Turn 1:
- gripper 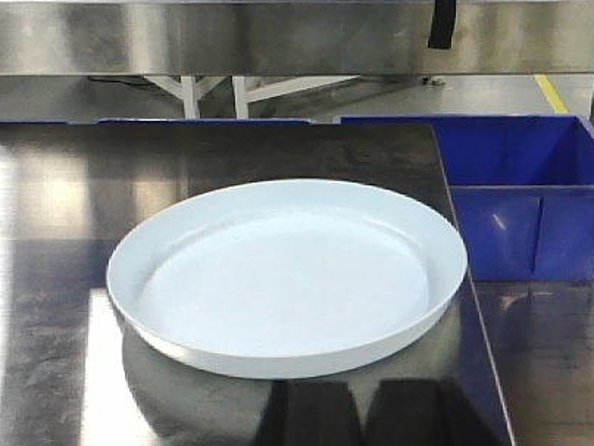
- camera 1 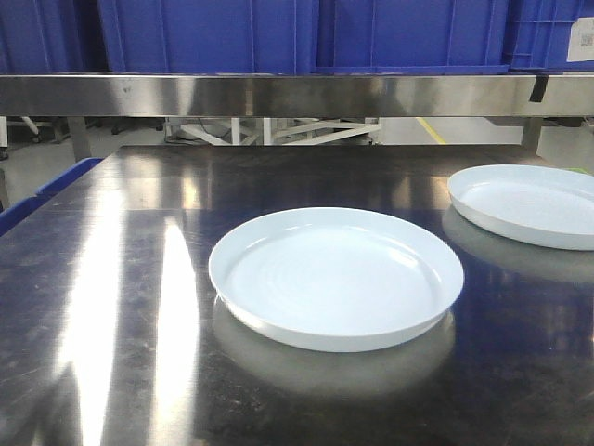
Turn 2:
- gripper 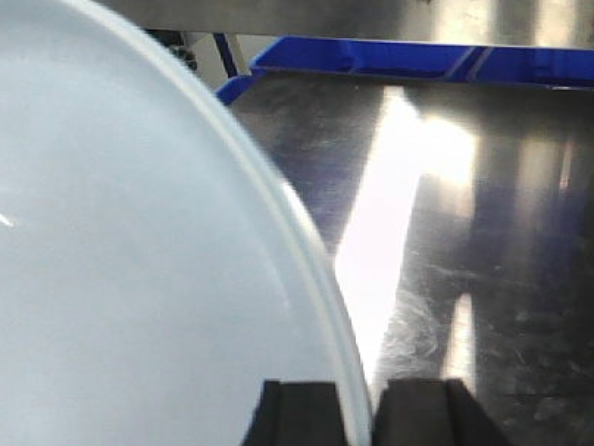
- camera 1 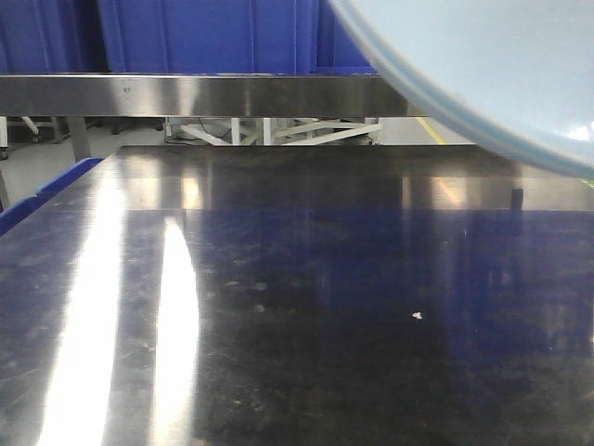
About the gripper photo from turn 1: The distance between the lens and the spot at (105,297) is 39.7 cm.
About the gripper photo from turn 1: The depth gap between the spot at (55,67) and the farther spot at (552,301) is 50.6 cm.
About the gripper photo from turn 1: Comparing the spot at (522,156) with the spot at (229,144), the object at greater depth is the spot at (522,156).
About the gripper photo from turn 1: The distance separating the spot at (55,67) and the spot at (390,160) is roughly 28.9 cm.
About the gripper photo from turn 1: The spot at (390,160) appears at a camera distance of 54.8 cm.
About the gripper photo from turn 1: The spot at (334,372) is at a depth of 31.5 cm.
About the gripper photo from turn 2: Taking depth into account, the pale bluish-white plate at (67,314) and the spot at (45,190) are 2.9 cm apart.
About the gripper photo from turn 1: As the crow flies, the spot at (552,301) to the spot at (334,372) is 90.5 cm.
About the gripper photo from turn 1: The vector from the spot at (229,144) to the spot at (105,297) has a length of 22.4 cm.
